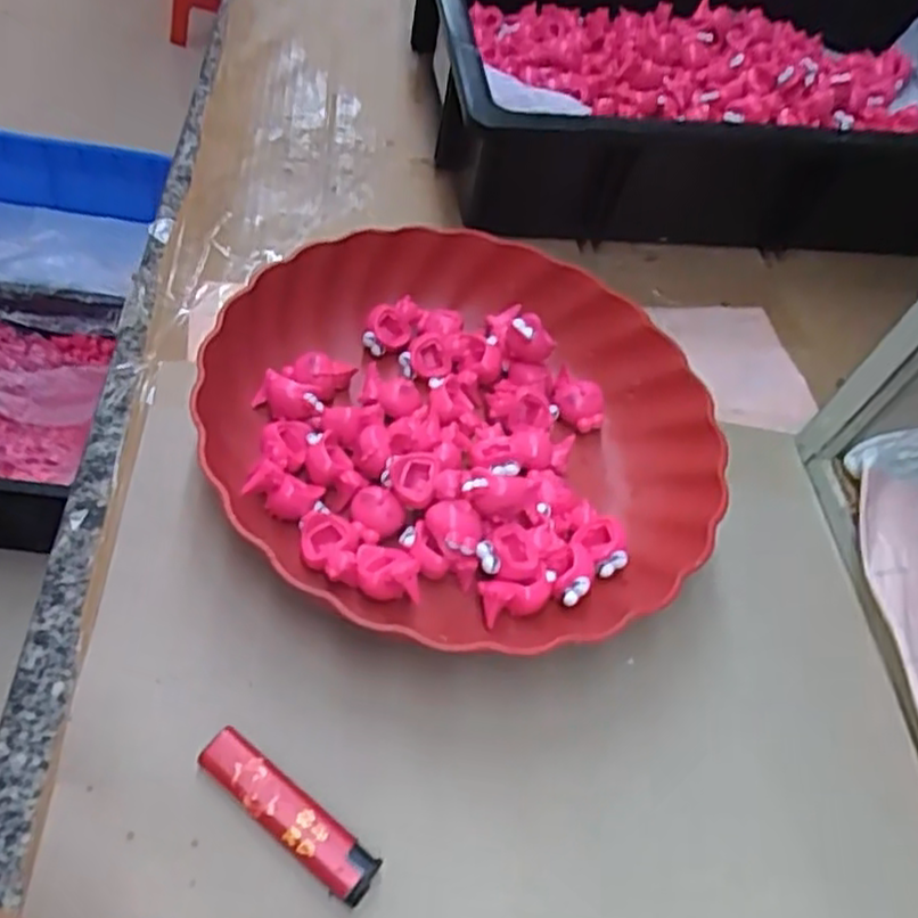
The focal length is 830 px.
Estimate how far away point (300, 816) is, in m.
0.300
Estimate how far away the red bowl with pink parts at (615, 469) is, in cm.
41.0
